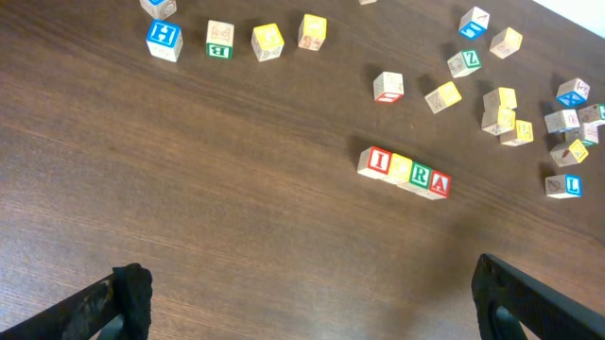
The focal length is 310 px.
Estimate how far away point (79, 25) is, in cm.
35.1
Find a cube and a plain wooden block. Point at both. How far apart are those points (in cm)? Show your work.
Cube: at (563, 184), depth ≈ 46.8 cm
Plain wooden block: at (507, 41), depth ≈ 49.6 cm
Gap in the image plane ≈ 24.3 cm
Depth gap = 49.6 - 46.8 = 2.8 cm
Total distance = √(gap in the image plane² + depth gap²) = √(24.3² + 2.8²) = 24.5 cm
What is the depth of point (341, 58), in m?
0.44
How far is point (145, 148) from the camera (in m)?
0.34
